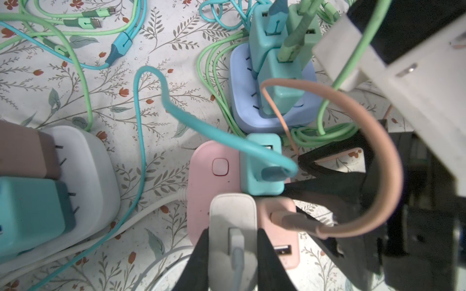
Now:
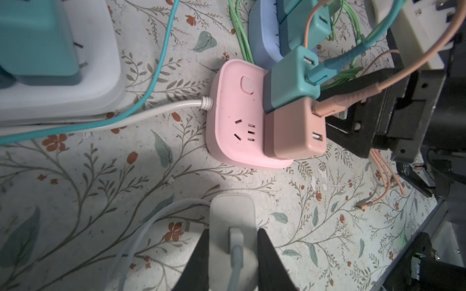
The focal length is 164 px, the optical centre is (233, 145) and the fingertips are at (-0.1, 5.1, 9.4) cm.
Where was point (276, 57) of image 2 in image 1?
[255, 120]
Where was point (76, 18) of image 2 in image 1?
[68, 174]
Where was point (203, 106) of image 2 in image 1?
[180, 198]
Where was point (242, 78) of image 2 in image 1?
[214, 161]
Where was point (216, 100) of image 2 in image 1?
[186, 197]
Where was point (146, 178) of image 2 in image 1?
[144, 274]
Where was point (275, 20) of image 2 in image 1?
[249, 78]
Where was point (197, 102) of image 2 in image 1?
[176, 195]
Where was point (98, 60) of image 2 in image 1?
[86, 200]
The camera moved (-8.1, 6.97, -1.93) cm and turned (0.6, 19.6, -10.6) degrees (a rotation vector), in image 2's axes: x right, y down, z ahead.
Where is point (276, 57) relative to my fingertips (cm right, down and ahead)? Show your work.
Match in image 1: (255, 120)
Lens distortion: small
With the camera's turn undone = (255, 120) rotated by (-0.6, -19.6, 10.6) degrees = (203, 121)
Shift in x = 203 - 276 = -73 px
Pixels from centre = 203 - 233 = -30 px
Depth = (focal length * move right - pixels from centre * move ahead) / shift = (164 * (-8.1) - (-30) * (-1.93)) / (-73) = (-1328.4 - 57.9) / (-73) = -1386.3 / (-73) = 19.0 cm
Right of the camera ≈ 5.0 cm
Down from the camera ≈ -9.6 cm
Offset = (right, down, depth) - fingertips = (5.0, -9.6, 19.0) - (-0.1, 5.1, 9.4) = (5.1, -14.7, 9.6) cm
Would the fingertips close on that exact spot? no
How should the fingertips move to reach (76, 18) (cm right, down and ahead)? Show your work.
Match in image 1: (68, 174)
Lens distortion: small
With the camera's turn undone = (68, 174) rotated by (-0.6, -19.6, 10.6) degrees = (-121, 137)
Shift in x = -121 - 76 = -197 px
Pixels from centre = -121 - 233 = -354 px
Depth = (focal length * move right - pixels from centre * move ahead) / shift = (164 * (-8.1) - (-354) * (-1.93)) / (-197) = (-1328.4 - 683.22) / (-197) = -2011.62 / (-197) = 10.2 cm
Right of the camera ≈ -9.8 cm
Down from the camera ≈ -7.4 cm
Offset = (right, down, depth) - fingertips = (-9.8, -7.4, 10.2) - (-0.1, 5.1, 9.4) = (-9.7, -12.5, 0.8) cm
Would the fingertips close on that exact spot? no
